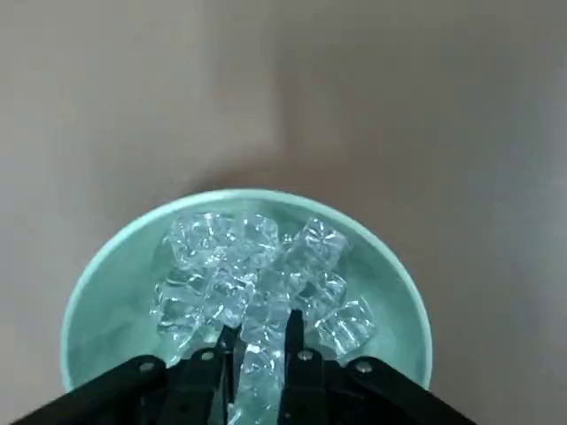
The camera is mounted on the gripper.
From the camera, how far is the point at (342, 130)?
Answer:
I'd estimate 16.2 centimeters.
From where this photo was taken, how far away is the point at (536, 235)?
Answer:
17.6 centimeters.
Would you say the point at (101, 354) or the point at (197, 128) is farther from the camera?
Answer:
The point at (197, 128) is the more distant one.
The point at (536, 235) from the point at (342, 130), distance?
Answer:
11.5 centimeters or so.
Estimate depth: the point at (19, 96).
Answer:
I'd estimate 15.5 centimeters.
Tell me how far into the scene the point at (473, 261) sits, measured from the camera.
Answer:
Approximately 17.8 centimeters.
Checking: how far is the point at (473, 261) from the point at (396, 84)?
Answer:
That's roughly 9.9 centimeters.
